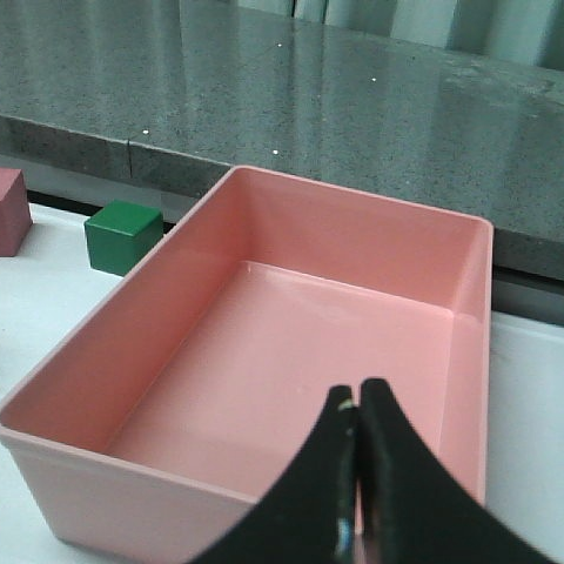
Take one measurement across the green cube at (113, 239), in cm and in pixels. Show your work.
True size ≈ 7.1 cm
Endpoints: (90, 262), (146, 207)
Size in pixels = √((146 - 90)² + (262 - 207)²) = 78 px
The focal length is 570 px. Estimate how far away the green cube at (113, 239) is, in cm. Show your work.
Distance from the camera = focal length · true size / size in pixels = 570 · 7.1 / 78 = 51.9 cm
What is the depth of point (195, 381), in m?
0.435
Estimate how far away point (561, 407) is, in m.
0.472
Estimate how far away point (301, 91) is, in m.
0.751
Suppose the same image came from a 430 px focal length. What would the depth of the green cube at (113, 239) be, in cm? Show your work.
Distance from the camera = focal length · true size / size in pixels = 430 · 7.1 / 78 = 39.1 cm
